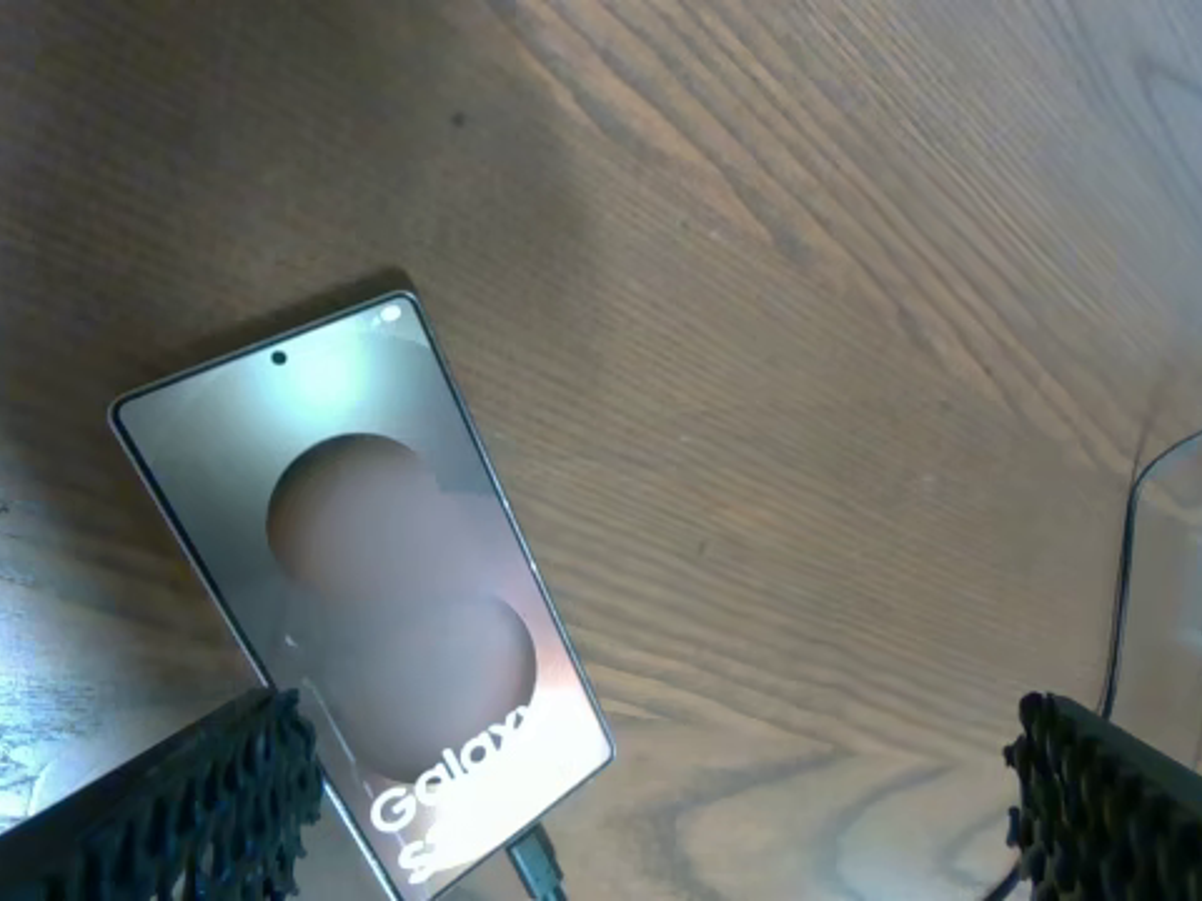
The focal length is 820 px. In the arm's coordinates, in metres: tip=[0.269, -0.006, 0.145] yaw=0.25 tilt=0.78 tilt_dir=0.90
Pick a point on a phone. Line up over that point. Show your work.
Phone: at (306, 451)
Where the gripper would land: (325, 572)
Offset right in the picture: about -0.005 m
Offset up in the picture: about 0.031 m
Picture right, in the arm's axes = (cos(yaw), sin(yaw)) = (cos(0.25), sin(0.25)) = (0.969, 0.247)
Picture up, in the arm's axes = (-sin(yaw), cos(yaw)) = (-0.247, 0.969)
Move = offset right * picture right + offset up * picture up = -0.005 * (0.969, 0.247) + 0.031 * (-0.247, 0.969) = (-0.013, 0.029) m
New position = tip + move = (0.269, -0.006) + (-0.013, 0.029) = (0.256, 0.023) m
Length of the move = sqrt((-0.013)^2 + 0.029^2) = 0.032 m
Lined up already (within 0.02 m)? 0.032 >= 0.02, so no
